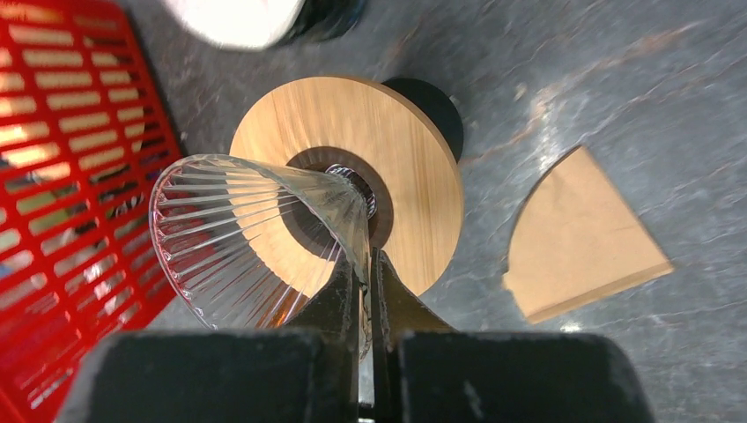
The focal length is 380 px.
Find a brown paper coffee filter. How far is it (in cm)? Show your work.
Pixel: (584, 253)
Edge pixels: (512, 292), (627, 207)
Size in pixels = sqrt((627 - 512)^2 + (292 - 207)^2) = 143 px
Real size ≈ 10.9 cm
Depth = focal length * real size / size in pixels = 380 * 10.9 / 143 = 29.0 cm
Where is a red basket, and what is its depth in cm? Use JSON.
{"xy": [89, 147], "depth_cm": 28.7}
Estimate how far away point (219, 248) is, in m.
0.185
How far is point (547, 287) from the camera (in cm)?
31.5
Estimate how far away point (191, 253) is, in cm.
17.6
